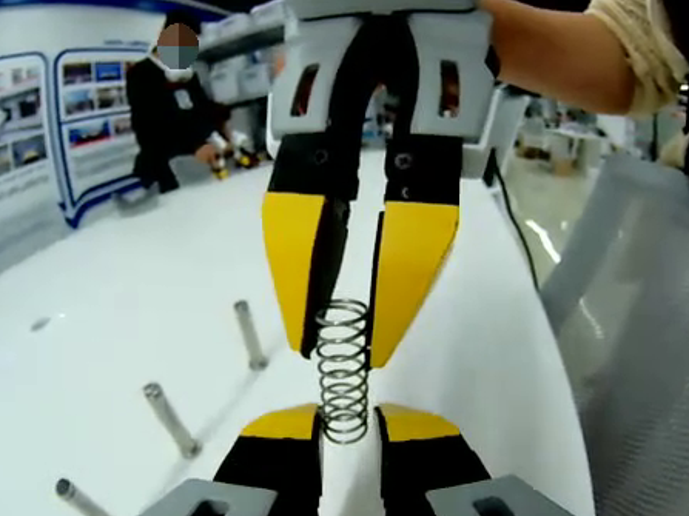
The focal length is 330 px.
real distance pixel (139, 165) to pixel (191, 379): 127 centimetres
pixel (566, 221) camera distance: 250 centimetres
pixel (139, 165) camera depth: 114 centimetres
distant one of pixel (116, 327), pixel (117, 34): pixel (117, 34)
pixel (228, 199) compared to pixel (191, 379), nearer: pixel (191, 379)
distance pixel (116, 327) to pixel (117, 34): 258 centimetres
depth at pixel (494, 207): 58 centimetres
